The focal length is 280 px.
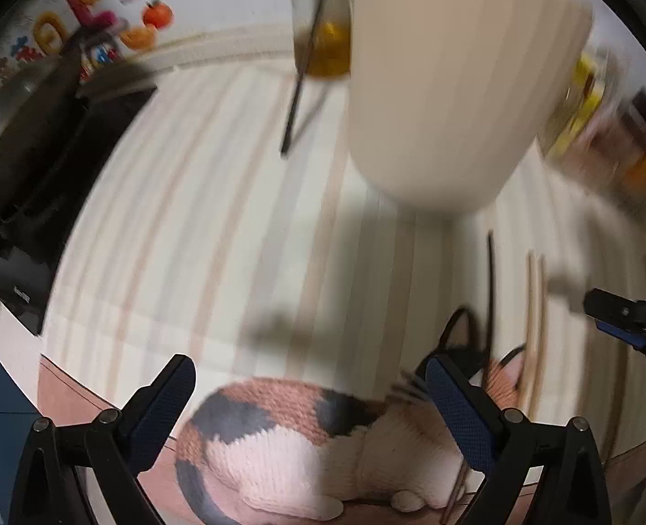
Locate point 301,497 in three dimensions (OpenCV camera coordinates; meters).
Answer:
(-0.013, 0.167, 0.147)

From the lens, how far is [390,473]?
0.152m

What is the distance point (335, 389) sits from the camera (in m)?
0.176

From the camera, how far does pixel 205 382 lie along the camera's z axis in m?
0.179

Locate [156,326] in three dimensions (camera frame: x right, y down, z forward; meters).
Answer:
(-0.135, 0.051, 0.194)

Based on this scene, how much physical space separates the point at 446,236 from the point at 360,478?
0.196m

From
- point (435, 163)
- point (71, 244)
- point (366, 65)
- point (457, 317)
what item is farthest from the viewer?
point (71, 244)

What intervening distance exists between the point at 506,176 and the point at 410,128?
92 mm

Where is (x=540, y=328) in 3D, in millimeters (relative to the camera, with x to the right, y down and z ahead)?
(189, 54, 182)

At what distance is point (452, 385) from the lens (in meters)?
0.080

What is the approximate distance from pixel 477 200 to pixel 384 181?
3.03 inches

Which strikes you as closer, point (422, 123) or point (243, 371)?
point (422, 123)

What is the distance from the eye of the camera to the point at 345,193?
228 millimetres

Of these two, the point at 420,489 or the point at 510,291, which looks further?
the point at 510,291

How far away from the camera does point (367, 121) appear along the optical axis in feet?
0.576

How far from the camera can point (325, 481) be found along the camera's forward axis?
0.152 metres

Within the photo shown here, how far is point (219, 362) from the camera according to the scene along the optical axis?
0.184 metres

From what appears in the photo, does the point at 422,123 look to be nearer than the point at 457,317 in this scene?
Yes

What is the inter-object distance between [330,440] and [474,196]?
0.206 m

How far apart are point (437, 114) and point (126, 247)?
27.5 cm

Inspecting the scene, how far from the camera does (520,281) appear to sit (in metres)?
0.197

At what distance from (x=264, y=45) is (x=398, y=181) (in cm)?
30.8

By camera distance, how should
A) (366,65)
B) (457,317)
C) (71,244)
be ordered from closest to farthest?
(366,65), (457,317), (71,244)
